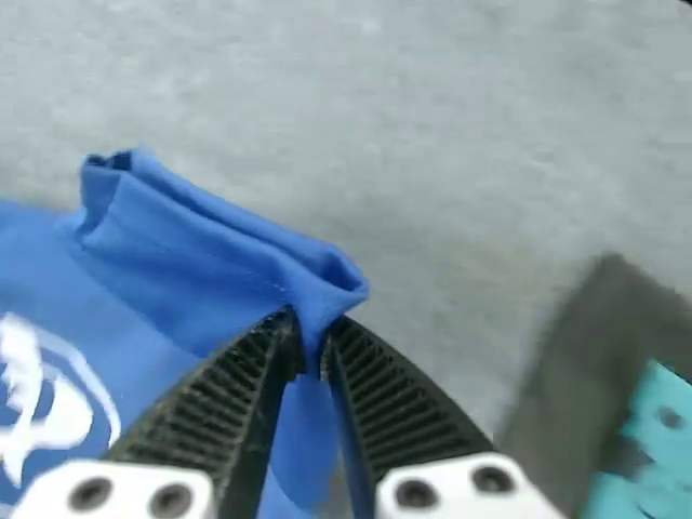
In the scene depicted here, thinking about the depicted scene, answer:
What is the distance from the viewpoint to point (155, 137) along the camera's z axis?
28.0cm

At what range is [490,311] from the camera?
0.911 ft

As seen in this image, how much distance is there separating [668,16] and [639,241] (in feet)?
0.463

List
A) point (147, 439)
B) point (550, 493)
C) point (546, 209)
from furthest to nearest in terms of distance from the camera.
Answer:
point (546, 209) > point (550, 493) > point (147, 439)

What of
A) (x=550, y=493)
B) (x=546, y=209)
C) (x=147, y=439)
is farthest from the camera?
(x=546, y=209)

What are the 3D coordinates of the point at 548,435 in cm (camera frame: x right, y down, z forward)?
(10.8, 9.4, 25.6)

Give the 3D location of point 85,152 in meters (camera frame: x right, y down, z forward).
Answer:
(-0.143, -0.057, 0.278)

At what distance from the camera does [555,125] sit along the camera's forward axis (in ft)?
0.949

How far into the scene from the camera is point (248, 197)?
0.278 m

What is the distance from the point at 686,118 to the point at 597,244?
97 mm

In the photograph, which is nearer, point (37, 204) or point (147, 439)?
point (147, 439)

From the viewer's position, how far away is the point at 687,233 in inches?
11.32

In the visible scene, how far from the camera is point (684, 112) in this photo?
0.294 metres

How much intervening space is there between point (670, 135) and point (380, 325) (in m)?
0.207

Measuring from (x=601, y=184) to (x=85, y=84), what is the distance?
30.3 centimetres

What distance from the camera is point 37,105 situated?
0.280m

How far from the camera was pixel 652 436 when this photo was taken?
23.2cm

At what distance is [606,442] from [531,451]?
36 millimetres

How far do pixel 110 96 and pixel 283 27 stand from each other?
10.7 centimetres

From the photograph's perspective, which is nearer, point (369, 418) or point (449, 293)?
point (369, 418)

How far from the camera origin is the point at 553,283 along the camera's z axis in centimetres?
28.1

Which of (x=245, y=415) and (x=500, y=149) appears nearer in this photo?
(x=245, y=415)

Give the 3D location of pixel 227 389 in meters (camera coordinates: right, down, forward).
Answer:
(-0.023, 0.027, 0.099)
